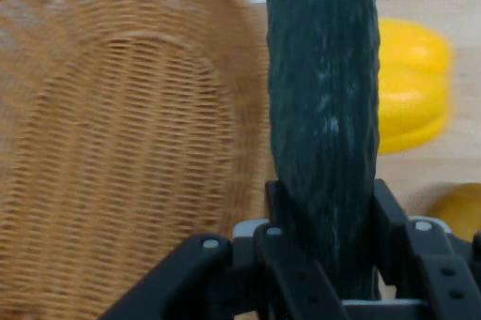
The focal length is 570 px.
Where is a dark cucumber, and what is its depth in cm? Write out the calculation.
Position in the image: (321, 93)
Edge pixels: (270, 112), (378, 107)
Span in the image = √((378 − 270)² + (112 − 107)²) = 108 px
True span ≈ 3.2 cm
Depth = focal length × true span / span in the image = 570 × 3.2 / 108 = 16.9 cm
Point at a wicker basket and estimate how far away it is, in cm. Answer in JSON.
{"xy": [94, 168], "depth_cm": 41.1}
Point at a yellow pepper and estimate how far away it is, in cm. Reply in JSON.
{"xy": [411, 83], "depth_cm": 31.9}
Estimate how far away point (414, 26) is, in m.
0.346
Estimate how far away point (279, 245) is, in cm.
13.5
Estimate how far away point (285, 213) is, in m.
0.163
